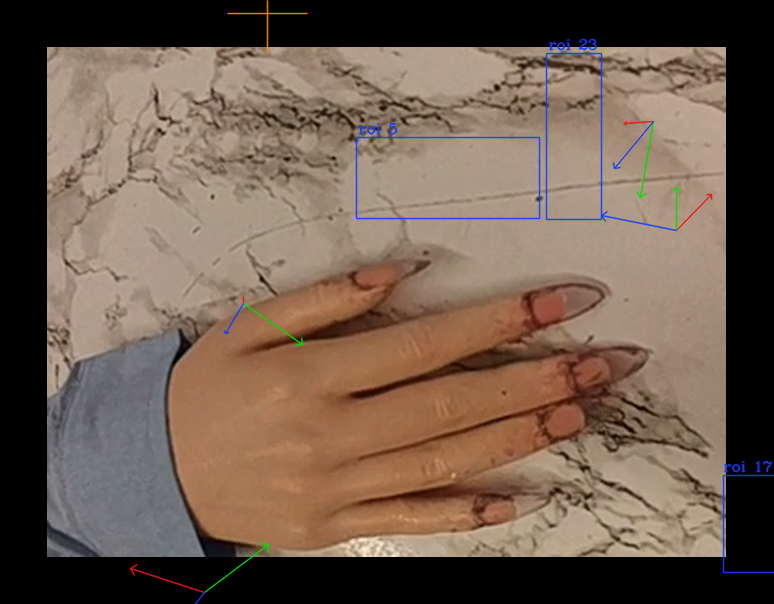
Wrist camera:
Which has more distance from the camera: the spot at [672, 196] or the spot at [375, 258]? the spot at [375, 258]
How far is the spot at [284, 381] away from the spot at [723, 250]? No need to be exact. approx. 143 millimetres
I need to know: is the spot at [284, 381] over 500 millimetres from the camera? no
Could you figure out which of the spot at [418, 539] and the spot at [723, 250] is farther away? the spot at [418, 539]
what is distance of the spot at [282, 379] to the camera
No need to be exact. approx. 200 millimetres
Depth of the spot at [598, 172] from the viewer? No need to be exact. approx. 199 millimetres
